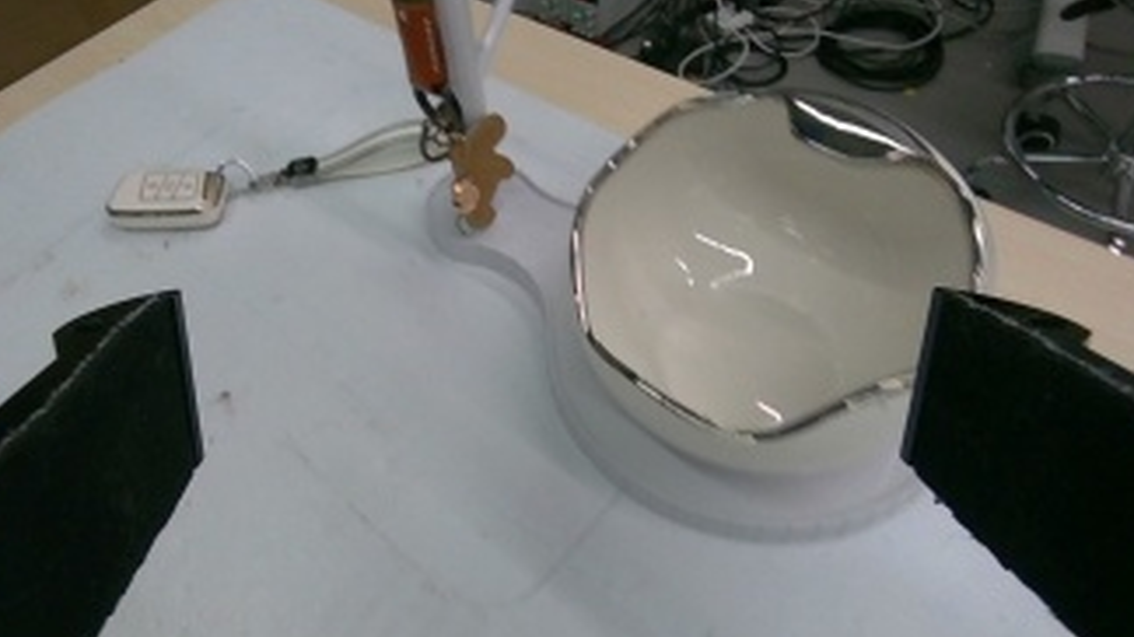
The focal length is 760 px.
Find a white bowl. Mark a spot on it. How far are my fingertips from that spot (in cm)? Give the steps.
Where the fingertips would meet: pixel (528, 333), depth: about 11.2 cm
White bowl: pixel (775, 229), depth: about 30.3 cm
Ahead = object depth - fingertip depth = 30.3 - 11.2 = 19.1 cm
Right of the fingertips: about 11.4 cm
Down from the fingertips: about -3.0 cm
Straight-line distance = sqrt(ahead^2 + right^2 + down^2) = sqrt(19.1^2 + 11.4^2 + (-3.0)^2) = 22.4 cm
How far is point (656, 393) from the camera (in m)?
0.242
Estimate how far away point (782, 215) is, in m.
0.300
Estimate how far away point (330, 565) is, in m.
0.296
